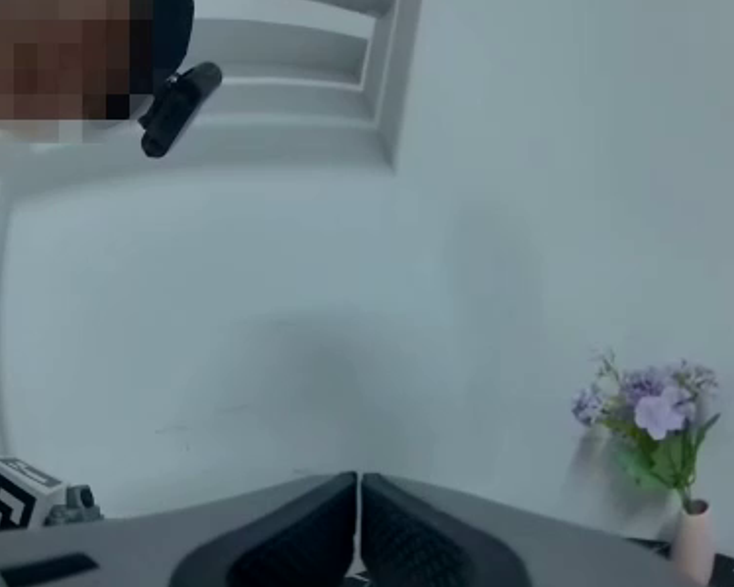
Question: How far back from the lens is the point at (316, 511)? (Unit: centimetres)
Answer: Depth: 7.1 cm.

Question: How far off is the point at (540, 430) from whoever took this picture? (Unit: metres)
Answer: About 0.454 m from the camera.

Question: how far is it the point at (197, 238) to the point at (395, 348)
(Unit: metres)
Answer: That's roughly 0.458 m.

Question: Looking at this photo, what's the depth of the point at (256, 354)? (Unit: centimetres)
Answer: Maybe 50.2 cm.

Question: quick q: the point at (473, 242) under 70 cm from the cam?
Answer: Yes

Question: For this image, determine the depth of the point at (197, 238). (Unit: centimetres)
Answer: Depth: 53.1 cm.

